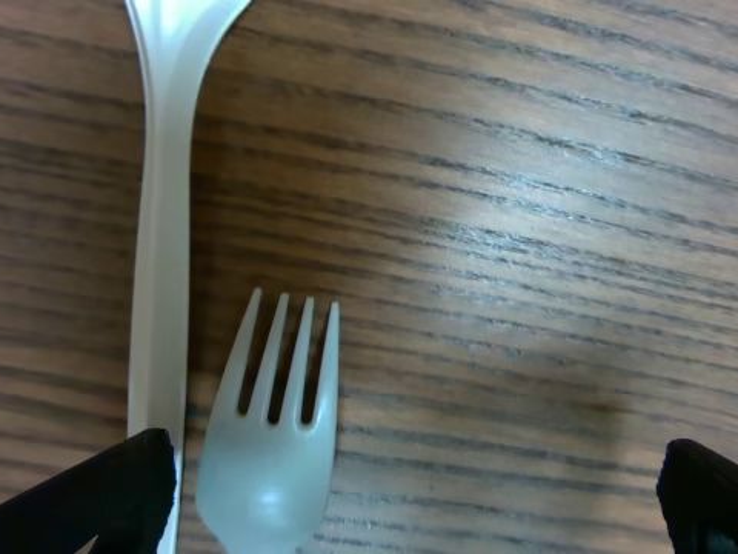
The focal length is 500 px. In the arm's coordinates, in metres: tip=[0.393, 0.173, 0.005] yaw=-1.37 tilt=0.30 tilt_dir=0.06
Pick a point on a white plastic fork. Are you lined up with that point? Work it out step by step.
White plastic fork: pixel (266, 460)
Going straight down, the gripper lands at: (413, 423)
Gap right in the picture ~ -0.031 m
Gap up in the picture ~ -0.005 m
Picture right, in the arm's axes = (cos(yaw), sin(yaw)) = (cos(-1.37), sin(-1.37)) = (0.199, -0.980)
Picture up, in the arm's axes = (-sin(yaw), cos(yaw)) = (0.980, 0.199)
Move = gap right * picture right + gap up * picture up = -0.031 * (0.199, -0.980) + (-0.005) * (0.980, 0.199) = (-0.011, 0.029) m
Goal = tip + move = (0.393, 0.173) + (-0.011, 0.029) = (0.382, 0.202) m
Length of the move = sqrt((-0.011)**2 + 0.029**2) = 0.031 m
Lined up (within 0.02 m)? 0.031 >= 0.02, so no
